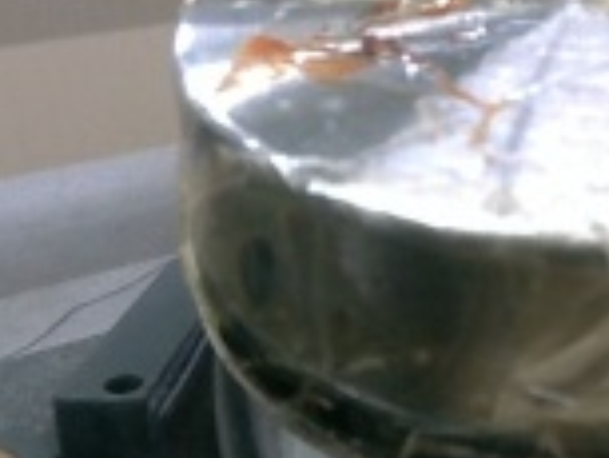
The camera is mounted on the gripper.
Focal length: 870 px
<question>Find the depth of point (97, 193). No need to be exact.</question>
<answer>It's about 2.3 m away.</answer>
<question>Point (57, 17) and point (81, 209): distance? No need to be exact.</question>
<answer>Around 0.8 m.</answer>
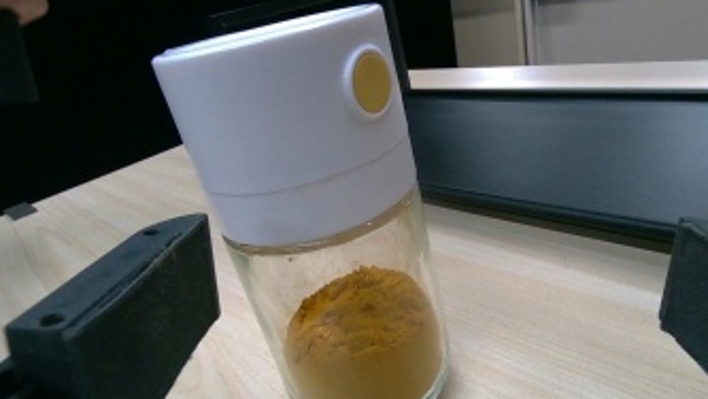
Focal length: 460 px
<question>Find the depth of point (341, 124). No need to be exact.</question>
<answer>It's about 0.1 m away.</answer>
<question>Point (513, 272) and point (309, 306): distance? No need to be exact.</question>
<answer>Around 0.1 m.</answer>
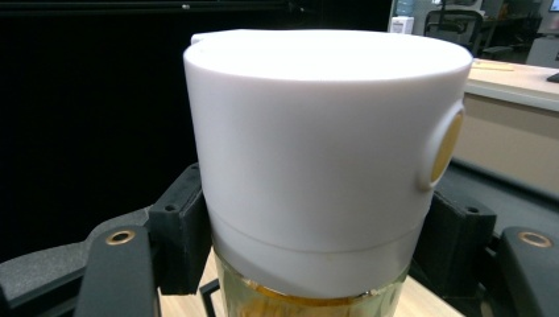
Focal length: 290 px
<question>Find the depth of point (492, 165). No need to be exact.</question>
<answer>It's about 1.4 m away.</answer>
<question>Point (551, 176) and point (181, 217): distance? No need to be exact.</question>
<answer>Around 1.7 m.</answer>
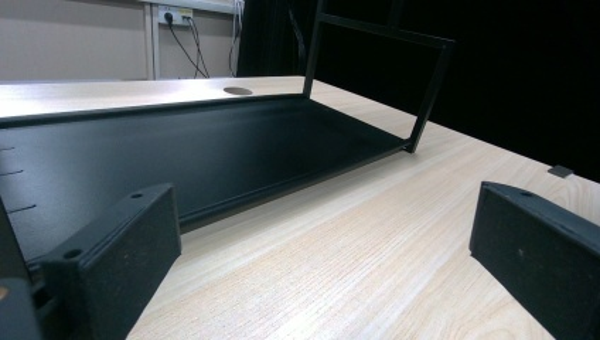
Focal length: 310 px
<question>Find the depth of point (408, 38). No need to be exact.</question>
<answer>It's about 0.4 m away.</answer>
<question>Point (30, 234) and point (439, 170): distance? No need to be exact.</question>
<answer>Around 0.4 m.</answer>
